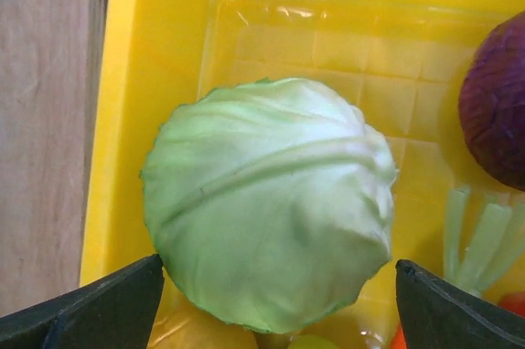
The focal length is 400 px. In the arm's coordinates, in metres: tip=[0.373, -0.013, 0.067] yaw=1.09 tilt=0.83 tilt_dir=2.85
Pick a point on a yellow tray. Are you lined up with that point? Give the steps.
Yellow tray: pixel (385, 49)
Where the gripper would land, going straight down: (276, 267)
Offset right in the picture ~ 0.040 m
Offset up in the picture ~ 0.096 m
Picture right, in the arm's axes = (cos(yaw), sin(yaw)) = (cos(1.09), sin(1.09)) = (0.462, 0.887)
Picture up, in the arm's axes = (-sin(yaw), cos(yaw)) = (-0.887, 0.462)
Move = offset right * picture right + offset up * picture up = 0.040 * (0.462, 0.887) + 0.096 * (-0.887, 0.462) = (-0.067, 0.080) m
Goal = tip + move = (0.373, -0.013) + (-0.067, 0.080) = (0.306, 0.067) m
Distance to move = sqrt((-0.067)**2 + 0.080**2) = 0.104 m
Lined up (within 0.02 m)? 0.104 >= 0.02, so no
